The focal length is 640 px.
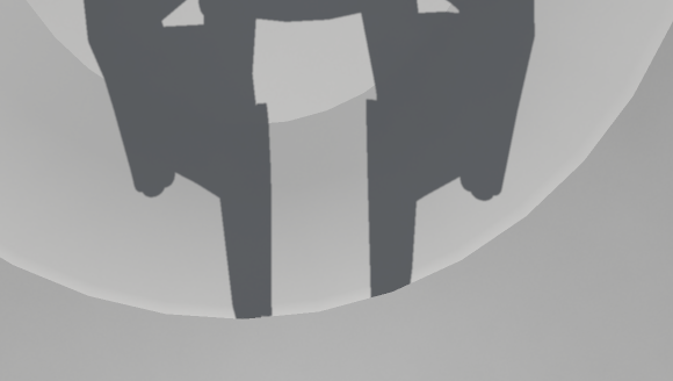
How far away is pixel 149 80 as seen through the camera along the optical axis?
0.508 ft

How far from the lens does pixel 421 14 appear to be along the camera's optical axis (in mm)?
153

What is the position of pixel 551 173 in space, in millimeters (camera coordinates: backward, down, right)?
(-140, -4, 48)

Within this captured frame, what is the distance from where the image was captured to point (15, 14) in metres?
0.151

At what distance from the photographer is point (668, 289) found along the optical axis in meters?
0.167

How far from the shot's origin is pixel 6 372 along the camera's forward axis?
170 millimetres

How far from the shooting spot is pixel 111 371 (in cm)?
17.0

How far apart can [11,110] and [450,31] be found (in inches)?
4.04

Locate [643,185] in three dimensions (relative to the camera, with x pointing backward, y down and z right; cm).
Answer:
(-16.3, -0.1, 8.0)

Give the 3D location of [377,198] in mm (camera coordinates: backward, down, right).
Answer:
(-149, 2, 10)

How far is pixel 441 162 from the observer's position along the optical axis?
148mm

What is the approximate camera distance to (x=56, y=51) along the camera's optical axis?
15.3cm

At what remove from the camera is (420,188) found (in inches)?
5.82
